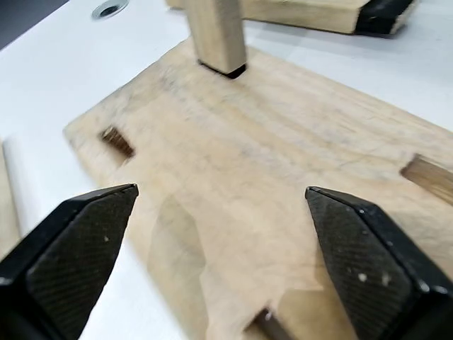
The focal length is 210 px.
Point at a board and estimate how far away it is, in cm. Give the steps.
Location: (230, 151)
Edge pixels: (147, 265), (399, 109)
Size in pixels = √((399 − 147)² + (265 − 109)²) = 296 px
Real size ≈ 16.2 cm
Depth = focal length × real size / size in pixels = 210 × 16.2 / 296 = 11.5 cm
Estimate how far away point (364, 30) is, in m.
0.171
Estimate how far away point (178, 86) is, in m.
0.165
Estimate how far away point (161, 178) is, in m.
0.129
